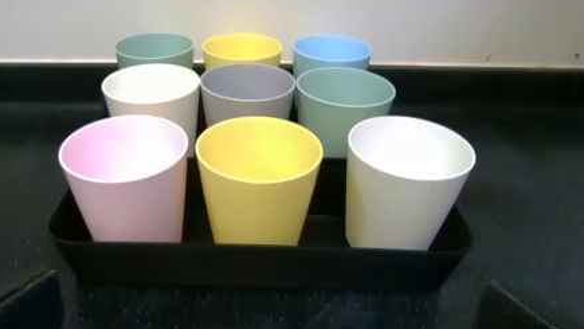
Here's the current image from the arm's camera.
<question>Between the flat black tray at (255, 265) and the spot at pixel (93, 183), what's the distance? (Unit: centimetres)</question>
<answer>10.4 cm.</answer>
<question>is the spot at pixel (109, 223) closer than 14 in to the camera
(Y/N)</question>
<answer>Y.</answer>
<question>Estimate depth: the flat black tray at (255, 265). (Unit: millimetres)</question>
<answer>258 mm.</answer>
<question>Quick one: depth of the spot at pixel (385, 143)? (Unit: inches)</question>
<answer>11.5 in.</answer>
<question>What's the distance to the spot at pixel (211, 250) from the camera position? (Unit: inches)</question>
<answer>9.8 in.</answer>
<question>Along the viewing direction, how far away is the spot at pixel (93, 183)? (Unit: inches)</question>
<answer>8.6 in.</answer>
